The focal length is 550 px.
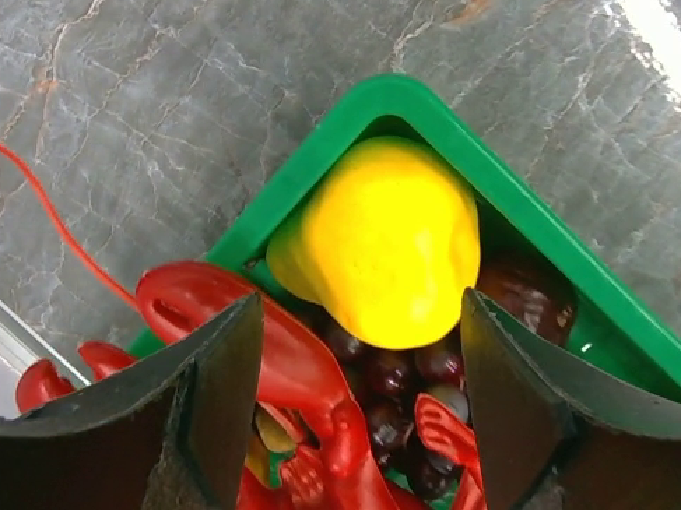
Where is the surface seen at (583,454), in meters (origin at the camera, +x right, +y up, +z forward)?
(0.029, -0.024, 0.065)

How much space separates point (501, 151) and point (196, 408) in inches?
6.96

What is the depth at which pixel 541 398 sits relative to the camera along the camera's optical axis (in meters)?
0.080

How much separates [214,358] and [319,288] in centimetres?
9.8

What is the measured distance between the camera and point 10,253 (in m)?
0.270

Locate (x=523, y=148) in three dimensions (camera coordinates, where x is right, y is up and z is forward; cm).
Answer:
(7.7, 4.5, 22.5)

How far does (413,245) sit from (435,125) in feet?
0.125

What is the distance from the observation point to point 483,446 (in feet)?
0.397

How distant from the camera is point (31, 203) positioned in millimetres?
259

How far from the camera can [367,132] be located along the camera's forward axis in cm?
17.6

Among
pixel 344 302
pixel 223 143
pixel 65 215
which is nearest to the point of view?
pixel 344 302

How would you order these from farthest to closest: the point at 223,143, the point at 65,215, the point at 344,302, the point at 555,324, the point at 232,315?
the point at 65,215, the point at 223,143, the point at 555,324, the point at 344,302, the point at 232,315

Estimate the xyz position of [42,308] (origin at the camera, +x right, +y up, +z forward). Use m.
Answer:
(-0.148, -0.026, 0.280)

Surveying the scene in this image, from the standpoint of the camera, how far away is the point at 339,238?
177 mm

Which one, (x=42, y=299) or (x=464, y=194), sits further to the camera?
(x=42, y=299)

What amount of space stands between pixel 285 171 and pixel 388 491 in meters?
0.125

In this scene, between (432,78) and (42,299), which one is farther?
(42,299)

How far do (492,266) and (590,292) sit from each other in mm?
42

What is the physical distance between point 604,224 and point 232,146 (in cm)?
16.6

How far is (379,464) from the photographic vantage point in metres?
0.219

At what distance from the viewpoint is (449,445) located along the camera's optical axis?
19.6 cm

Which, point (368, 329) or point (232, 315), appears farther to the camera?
point (368, 329)

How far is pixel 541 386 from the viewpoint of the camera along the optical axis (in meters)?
0.083
